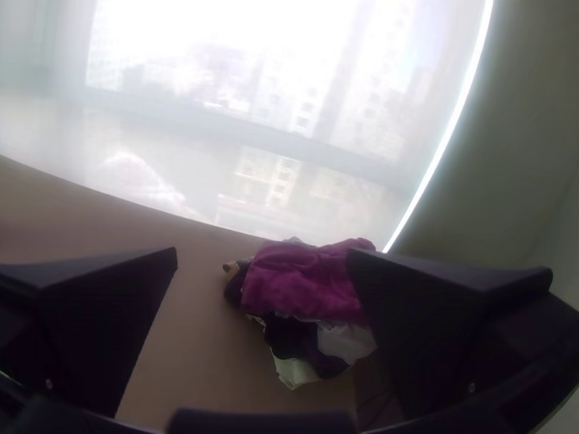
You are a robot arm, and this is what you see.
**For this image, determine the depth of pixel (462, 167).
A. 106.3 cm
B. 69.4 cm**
B

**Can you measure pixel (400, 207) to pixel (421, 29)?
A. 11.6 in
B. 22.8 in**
B

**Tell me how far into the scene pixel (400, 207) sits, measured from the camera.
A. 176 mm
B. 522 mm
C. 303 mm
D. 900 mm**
D

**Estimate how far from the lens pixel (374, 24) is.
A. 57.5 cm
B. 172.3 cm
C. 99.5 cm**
A

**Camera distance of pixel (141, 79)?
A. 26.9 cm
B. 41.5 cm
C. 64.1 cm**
C

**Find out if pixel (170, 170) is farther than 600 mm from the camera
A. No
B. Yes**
B

